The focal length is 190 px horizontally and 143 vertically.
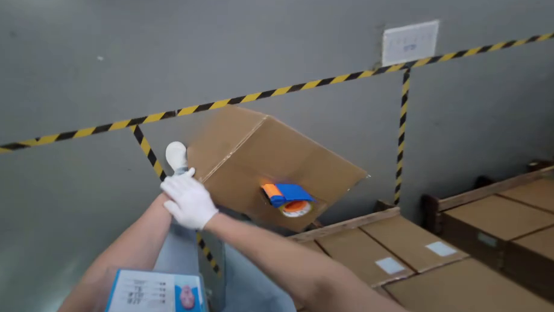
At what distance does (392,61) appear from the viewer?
3.667 feet

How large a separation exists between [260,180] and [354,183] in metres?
0.33

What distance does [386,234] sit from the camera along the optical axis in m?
1.70

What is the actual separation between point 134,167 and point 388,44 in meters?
1.50

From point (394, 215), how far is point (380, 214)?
0.346 ft

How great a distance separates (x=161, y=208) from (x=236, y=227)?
0.18 meters

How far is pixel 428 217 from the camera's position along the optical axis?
2315 millimetres

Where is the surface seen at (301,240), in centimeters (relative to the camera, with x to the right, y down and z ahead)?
(12.3, 70.6, 144.1)

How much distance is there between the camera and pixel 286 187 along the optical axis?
590 millimetres

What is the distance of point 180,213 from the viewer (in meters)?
0.43

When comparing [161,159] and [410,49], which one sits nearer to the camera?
[161,159]

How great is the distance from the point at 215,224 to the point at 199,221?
4.1 centimetres

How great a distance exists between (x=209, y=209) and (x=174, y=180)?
13.2cm

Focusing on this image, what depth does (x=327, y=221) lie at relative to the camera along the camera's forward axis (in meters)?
1.87

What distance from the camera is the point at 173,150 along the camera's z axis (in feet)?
2.62

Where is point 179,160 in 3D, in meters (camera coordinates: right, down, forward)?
(-0.453, 0.033, 0.818)

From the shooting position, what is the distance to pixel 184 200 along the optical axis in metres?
0.44

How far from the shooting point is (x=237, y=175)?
52.6 centimetres

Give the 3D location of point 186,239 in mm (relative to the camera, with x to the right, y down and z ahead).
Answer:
(-254, 309, 527)
